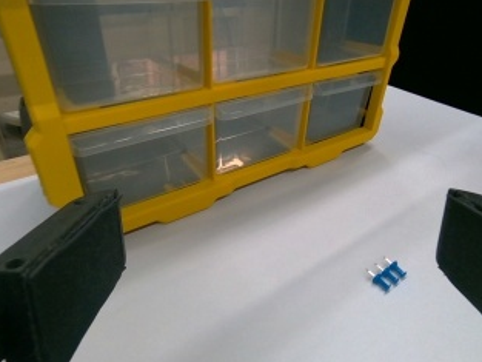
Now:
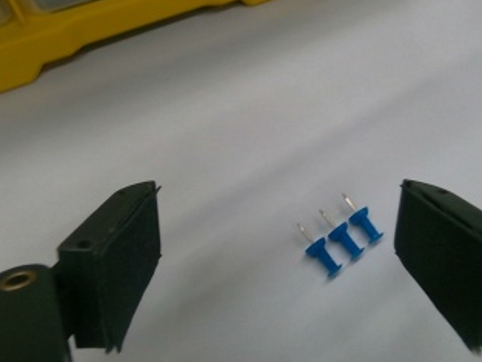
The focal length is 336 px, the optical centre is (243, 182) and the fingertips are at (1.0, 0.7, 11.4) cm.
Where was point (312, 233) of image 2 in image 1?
[373, 273]
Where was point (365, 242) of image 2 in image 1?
[398, 276]
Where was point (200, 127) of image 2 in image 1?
[303, 229]
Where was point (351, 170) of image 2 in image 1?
[385, 246]
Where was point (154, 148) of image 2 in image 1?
[284, 239]
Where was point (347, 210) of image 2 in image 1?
[386, 263]
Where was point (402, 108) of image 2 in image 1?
[403, 218]
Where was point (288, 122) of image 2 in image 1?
[347, 226]
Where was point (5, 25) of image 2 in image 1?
[204, 181]
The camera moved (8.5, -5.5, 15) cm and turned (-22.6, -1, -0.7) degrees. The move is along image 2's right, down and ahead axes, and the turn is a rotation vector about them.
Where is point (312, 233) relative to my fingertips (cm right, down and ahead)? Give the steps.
Same point in image 1: (373, 273)
Lens distortion: small
With the camera's turn undone = (373, 273) rotated by (22.6, 1, 0.7) degrees = (376, 140)
Shift in y = 140 - 233 = -93 px
Pixels from centre = 140 - 182 = -42 px
Depth = (focal length × move down - pixels from centre × move ahead) / shift = (336 × (-5.5) - (-42) × 15) / (-93) = (-1848 - (-630)) / (-93) = -1218 / (-93) = 13.1 cm
Right of the camera = (x - centre x) × depth / focal length = (312 - 243) × 13.1 / 336 = 2.7 cm
Down from the camera = (y - centre y) × depth / focal length = (233 - 182) × 13.1 / 336 = 2.0 cm
From the fingertips = (right, down, depth) - fingertips = (2.7, 2.0, 13.1) - (1.0, 0.7, 11.4) = (1.7, 1.3, 1.7) cm
Between the fingers? maybe
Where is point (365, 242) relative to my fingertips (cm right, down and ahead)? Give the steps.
Same point in image 1: (398, 276)
Lens distortion: small
With the camera's turn undone = (398, 276) rotated by (22.6, 1, 0.7) degrees = (400, 143)
Shift in y = 143 - 242 = -99 px
Pixels from centre = 143 - 182 = -39 px
Depth = (focal length × move down - pixels from centre × move ahead) / shift = (336 × (-5.5) - (-39) × 15) / (-99) = (-1848 - (-585)) / (-99) = -1263 / (-99) = 12.8 cm
Right of the camera = (x - centre x) × depth / focal length = (365 - 243) × 12.8 / 336 = 4.6 cm
Down from the camera = (y - centre y) × depth / focal length = (242 - 182) × 12.8 / 336 = 2.3 cm
From the fingertips = (right, down, depth) - fingertips = (4.6, 2.3, 12.8) - (1.0, 0.7, 11.4) = (3.6, 1.6, 1.4) cm
Between the fingers? no
